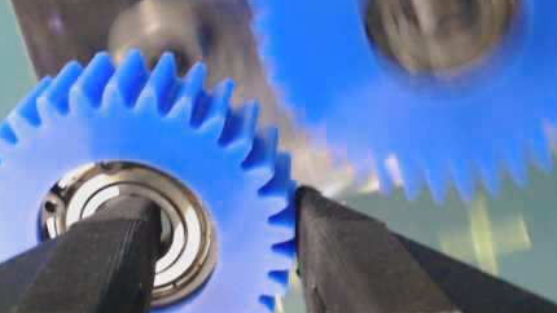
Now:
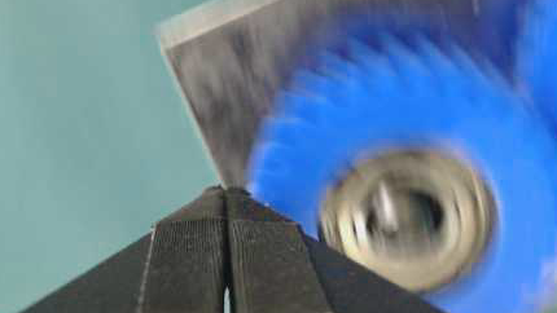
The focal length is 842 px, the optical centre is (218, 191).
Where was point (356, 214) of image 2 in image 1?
moved
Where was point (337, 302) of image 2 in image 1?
on the gripper
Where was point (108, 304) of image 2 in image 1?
on the gripper
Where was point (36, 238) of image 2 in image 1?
out of view
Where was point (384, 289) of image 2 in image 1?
on the gripper
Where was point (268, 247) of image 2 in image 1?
on the gripper
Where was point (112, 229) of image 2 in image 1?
out of view
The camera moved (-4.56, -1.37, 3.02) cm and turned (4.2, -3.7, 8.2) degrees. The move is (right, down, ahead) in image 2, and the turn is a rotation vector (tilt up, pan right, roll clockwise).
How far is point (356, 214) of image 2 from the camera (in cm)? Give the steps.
Same point in image 1: it moved, so can't triangulate
Estimated depth ≈ 16.9 cm
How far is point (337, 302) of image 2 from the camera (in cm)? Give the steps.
Same point in image 1: it moves with the camera, so can't triangulate
Estimated depth ≈ 9.8 cm
